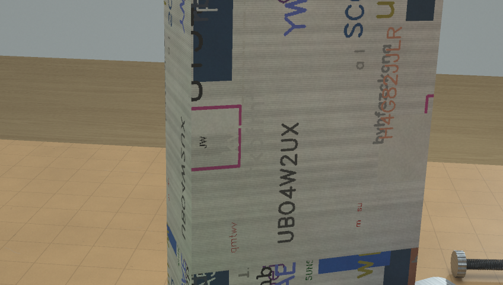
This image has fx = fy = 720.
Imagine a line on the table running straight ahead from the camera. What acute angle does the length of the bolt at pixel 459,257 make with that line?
90°.

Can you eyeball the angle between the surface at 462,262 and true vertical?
33°.

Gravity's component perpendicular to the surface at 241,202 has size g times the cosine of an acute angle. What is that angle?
90°.

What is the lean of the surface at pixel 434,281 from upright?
90°.

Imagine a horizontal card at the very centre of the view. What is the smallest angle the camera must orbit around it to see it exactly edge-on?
17°.

